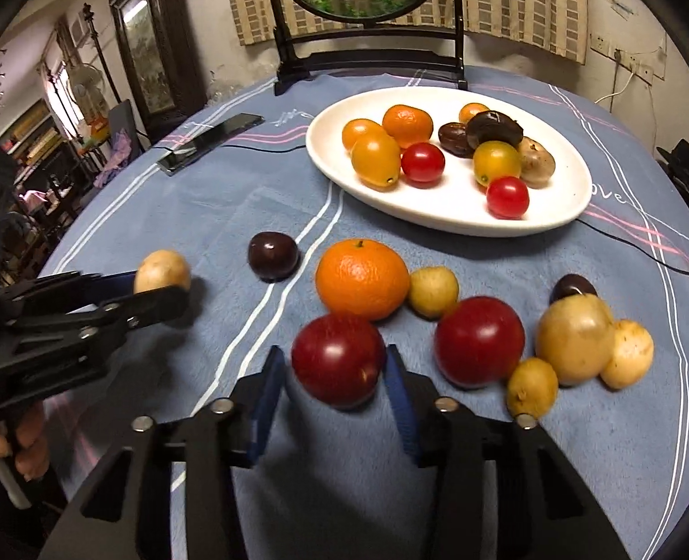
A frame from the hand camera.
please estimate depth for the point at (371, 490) 9.2 cm
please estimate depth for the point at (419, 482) 9.1 cm
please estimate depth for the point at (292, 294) 15.7 cm
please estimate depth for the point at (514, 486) 4.7 cm
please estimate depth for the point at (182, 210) 23.1 cm
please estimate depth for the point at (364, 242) 13.2 cm
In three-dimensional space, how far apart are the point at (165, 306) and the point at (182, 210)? 14.7 cm
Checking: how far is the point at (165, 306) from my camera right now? 12.5 cm
